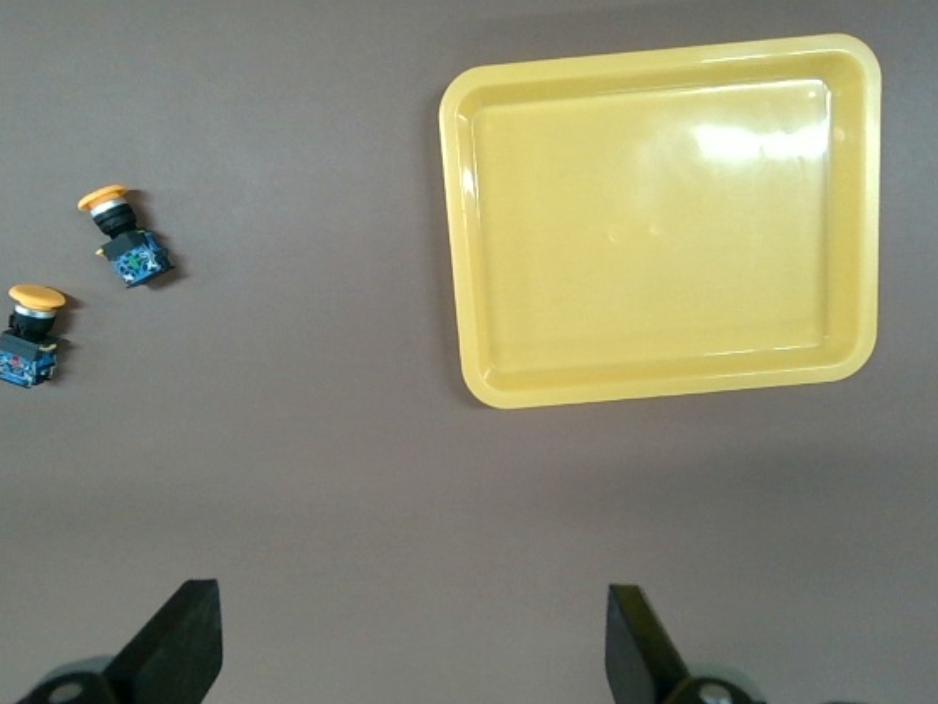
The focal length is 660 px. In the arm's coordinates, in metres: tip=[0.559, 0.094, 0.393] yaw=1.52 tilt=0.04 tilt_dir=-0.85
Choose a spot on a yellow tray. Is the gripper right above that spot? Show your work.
Yellow tray: at (665, 211)
Where the gripper would land: (459, 363)
Gap right in the image ~ 0.170 m
Gap up in the image ~ 0.125 m
Image right, in the arm's axes = (cos(yaw), sin(yaw)) = (cos(1.52), sin(1.52)) = (0.051, 0.999)
Image up, in the arm's axes = (-sin(yaw), cos(yaw)) = (-0.999, 0.051)
Move = gap right * image right + gap up * image up = 0.170 * (0.051, 0.999) + 0.125 * (-0.999, 0.051) = (-0.116, 0.176) m
Goal = tip + move = (0.559, 0.094) + (-0.116, 0.176) = (0.443, 0.270) m
Length of the move = sqrt((-0.116)**2 + 0.176**2) = 0.211 m
Lined up (within 0.02 m)? 0.211 >= 0.02, so no
